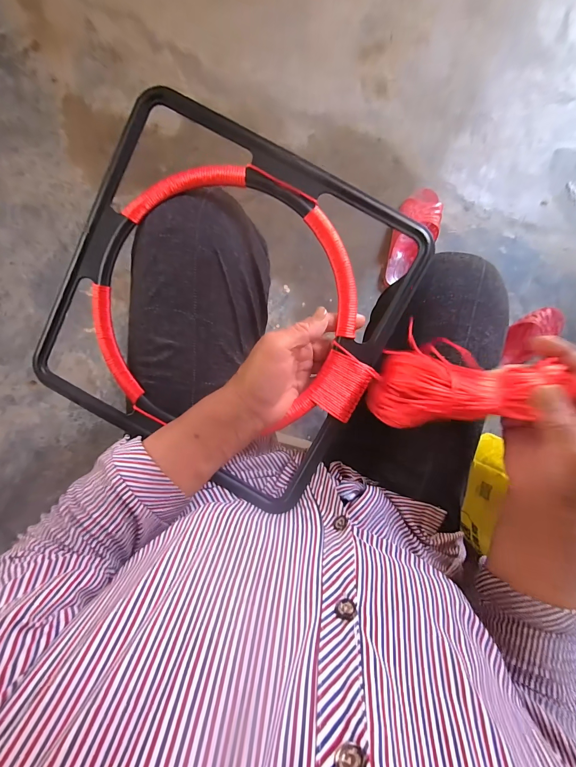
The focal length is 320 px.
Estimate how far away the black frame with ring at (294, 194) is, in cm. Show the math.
Endpoints: (88, 214), (376, 370)
True size ≈ 33.6 cm
Size in pixels = sqrt((376 - 88)^2 + (370 - 214)^2) = 328 px
Depth = focal length * true size / size in pixels = 320 * 33.6 / 328 = 32.8 cm
